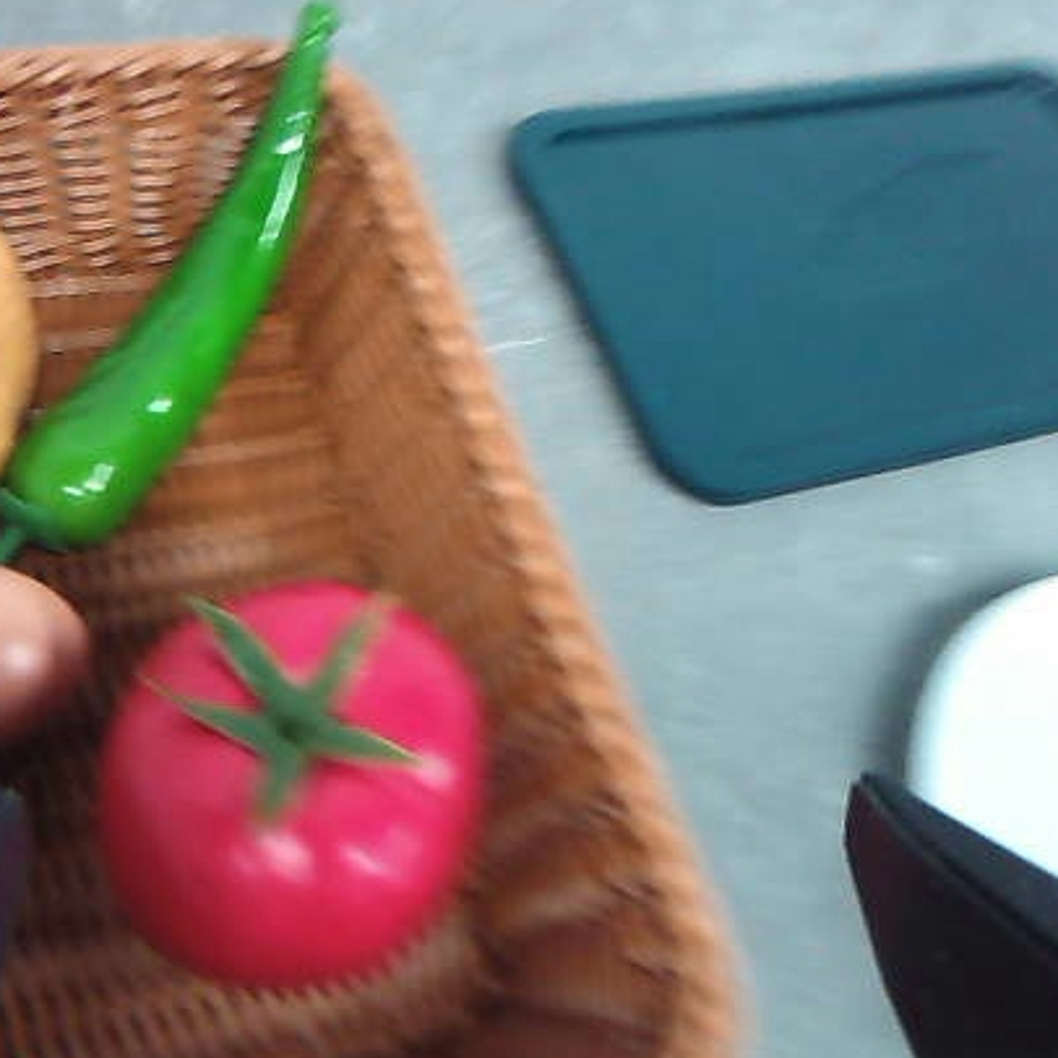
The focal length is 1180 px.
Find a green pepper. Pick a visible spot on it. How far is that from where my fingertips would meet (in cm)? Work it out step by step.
Where the fingertips would meet: at (451, 814), depth ~ 12.3 cm
Green pepper: at (175, 334), depth ~ 30.9 cm
Forward = object depth - fingertip depth = 30.9 - 12.3 = 18.6 cm
Right of the fingertips ~ -7.0 cm
Down from the fingertips ~ -8.1 cm
Distance = sqrt(forward**2 + right**2 + down**2) = sqrt(18.6**2 + (-7.0)**2 + (-8.1)**2) = 21.5 cm
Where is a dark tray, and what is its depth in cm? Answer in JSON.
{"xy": [866, 269], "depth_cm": 42.8}
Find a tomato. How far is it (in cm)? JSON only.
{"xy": [295, 788], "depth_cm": 22.0}
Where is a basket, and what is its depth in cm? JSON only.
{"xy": [449, 452], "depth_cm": 29.5}
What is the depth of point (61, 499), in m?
0.284
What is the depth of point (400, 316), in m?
0.311
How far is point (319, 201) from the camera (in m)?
0.341
